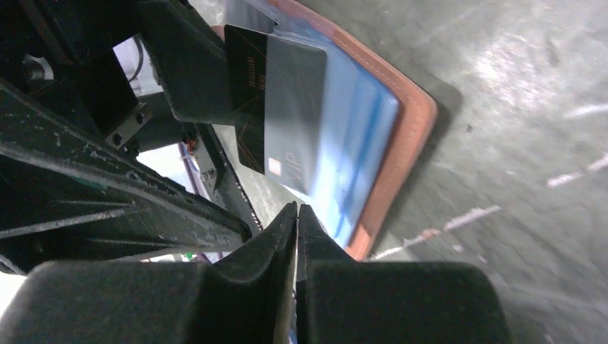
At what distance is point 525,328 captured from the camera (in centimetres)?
10.3

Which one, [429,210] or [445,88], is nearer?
[445,88]

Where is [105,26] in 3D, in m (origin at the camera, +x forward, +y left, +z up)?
(0.139, 0.093, 0.065)

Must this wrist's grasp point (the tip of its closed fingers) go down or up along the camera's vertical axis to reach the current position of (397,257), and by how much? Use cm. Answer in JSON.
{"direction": "down", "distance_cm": 2.2}

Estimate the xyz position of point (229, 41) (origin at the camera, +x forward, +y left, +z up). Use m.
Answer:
(0.145, 0.037, 0.060)

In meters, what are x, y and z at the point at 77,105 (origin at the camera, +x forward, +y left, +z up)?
(0.132, 0.100, 0.028)

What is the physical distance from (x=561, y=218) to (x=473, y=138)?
0.032 metres

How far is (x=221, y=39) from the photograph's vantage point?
0.174m

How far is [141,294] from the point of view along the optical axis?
3.1cm

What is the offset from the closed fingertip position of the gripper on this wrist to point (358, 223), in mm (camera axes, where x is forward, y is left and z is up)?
(-1, -29, -7)

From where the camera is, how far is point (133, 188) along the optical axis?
9.4 cm

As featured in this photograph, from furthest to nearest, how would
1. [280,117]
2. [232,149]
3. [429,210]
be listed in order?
[232,149]
[280,117]
[429,210]

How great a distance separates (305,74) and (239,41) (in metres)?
0.036

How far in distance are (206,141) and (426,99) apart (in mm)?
282

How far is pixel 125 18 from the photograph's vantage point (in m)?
0.148

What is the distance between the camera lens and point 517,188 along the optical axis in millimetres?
91

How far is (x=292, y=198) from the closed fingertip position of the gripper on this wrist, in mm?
73

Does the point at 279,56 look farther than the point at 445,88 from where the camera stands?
Yes

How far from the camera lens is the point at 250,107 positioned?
162 millimetres

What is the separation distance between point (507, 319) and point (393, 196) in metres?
0.058

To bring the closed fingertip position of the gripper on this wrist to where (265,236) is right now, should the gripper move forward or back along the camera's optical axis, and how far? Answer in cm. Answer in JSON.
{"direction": "back", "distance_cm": 4.9}

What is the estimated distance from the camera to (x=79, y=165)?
8.7 centimetres

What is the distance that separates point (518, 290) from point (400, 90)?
3.01 inches

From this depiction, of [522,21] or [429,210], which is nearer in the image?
[522,21]

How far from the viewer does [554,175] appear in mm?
82

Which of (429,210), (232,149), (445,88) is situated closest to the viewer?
(445,88)

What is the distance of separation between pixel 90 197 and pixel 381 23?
11.6 centimetres
